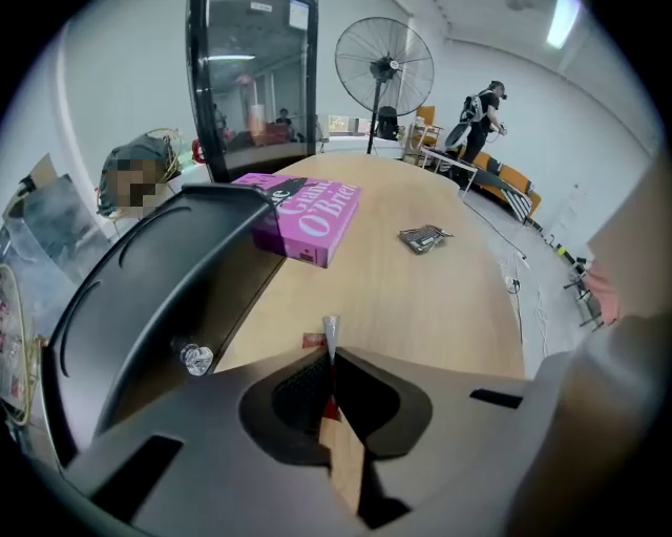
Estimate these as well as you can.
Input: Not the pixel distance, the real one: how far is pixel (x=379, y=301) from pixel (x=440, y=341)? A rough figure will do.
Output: about 7 cm
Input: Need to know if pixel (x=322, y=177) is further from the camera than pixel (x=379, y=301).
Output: yes
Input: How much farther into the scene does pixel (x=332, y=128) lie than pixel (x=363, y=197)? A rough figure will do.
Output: about 116 cm
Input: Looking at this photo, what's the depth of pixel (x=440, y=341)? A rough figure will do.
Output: about 12 cm
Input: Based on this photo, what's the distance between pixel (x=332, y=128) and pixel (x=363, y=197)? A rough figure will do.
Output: about 186 cm
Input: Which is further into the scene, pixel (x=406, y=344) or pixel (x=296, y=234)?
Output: pixel (x=296, y=234)
